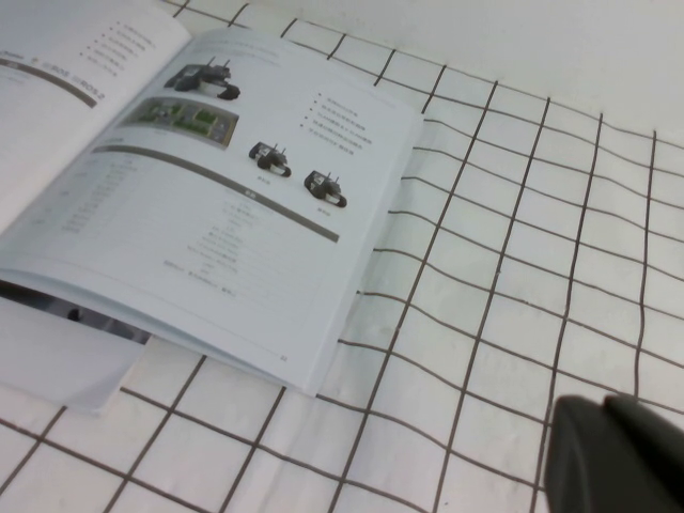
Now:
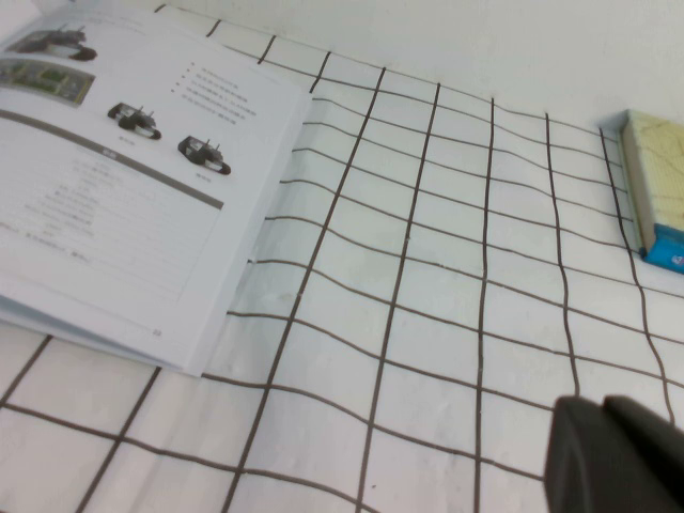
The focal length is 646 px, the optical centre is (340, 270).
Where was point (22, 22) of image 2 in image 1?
[177, 50]
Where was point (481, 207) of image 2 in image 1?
[573, 240]
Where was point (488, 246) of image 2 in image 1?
[574, 281]
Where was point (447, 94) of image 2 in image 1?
[555, 111]
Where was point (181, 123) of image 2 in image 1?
[307, 158]
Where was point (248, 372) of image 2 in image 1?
[352, 396]
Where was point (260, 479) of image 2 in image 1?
[357, 490]
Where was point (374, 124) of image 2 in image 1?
[480, 146]
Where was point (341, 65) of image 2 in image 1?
[454, 81]
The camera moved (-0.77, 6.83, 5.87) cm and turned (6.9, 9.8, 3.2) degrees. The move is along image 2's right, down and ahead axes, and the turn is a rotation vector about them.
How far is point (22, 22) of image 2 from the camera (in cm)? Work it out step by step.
In image 1: (177, 50)
Lens distortion: small
Without the rotation = (177, 50) rotated by (-6.9, -9.8, -3.2) degrees = (50, 136)
Disparity in y = 136 − 22 = 114 px
Pixels from centre = 136 − 270 = -134 px
Depth = (focal length × move down − pixels from centre × move ahead) / disparity = (646 × 6.83 − (-134) × 5.87) / 114 = (4412.18 − (-786.58)) / 114 = 5198.76 / 114 = 45.6 cm
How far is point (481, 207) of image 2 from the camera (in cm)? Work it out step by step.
In image 1: (573, 240)
Lens distortion: small
Without the rotation = (573, 240) rotated by (-6.9, -9.8, -3.2) degrees = (455, 308)
Disparity in y = 308 − 207 = 101 px
Pixels from centre = 308 − 270 = 38 px
Depth = (focal length × move down − pixels from centre × move ahead) / disparity = (646 × 6.83 − 38 × 5.87) / 101 = (4412.18 − 223.06) / 101 = 4189.12 / 101 = 41.5 cm
